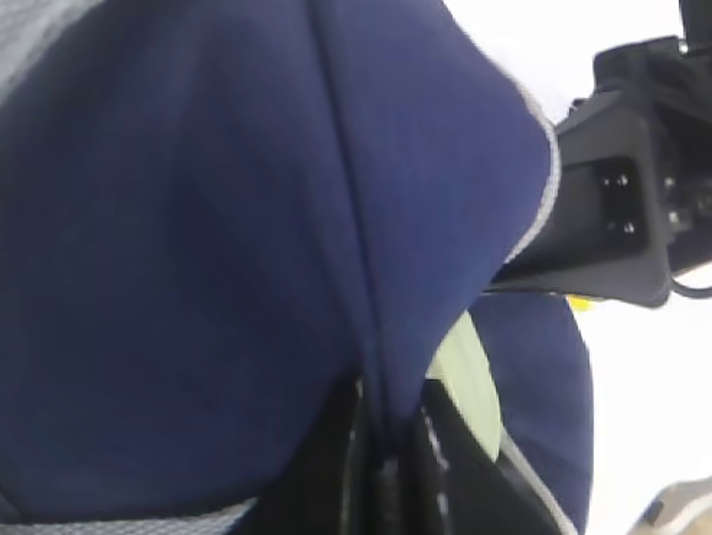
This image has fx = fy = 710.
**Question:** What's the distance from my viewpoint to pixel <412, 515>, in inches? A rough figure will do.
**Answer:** 4

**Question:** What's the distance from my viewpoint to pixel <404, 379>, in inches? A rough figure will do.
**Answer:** 4

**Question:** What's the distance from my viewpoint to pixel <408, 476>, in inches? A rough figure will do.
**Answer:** 4

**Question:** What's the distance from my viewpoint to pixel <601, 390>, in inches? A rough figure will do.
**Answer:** 18

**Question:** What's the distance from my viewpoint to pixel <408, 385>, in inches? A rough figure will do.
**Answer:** 4

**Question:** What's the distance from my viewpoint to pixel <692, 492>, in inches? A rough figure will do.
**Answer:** 55

